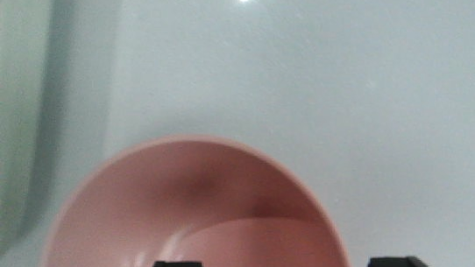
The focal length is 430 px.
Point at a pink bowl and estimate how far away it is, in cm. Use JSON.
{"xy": [209, 200], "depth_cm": 21.4}
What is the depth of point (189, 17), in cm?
24.2
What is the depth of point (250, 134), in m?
0.228
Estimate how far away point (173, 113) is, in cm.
23.7
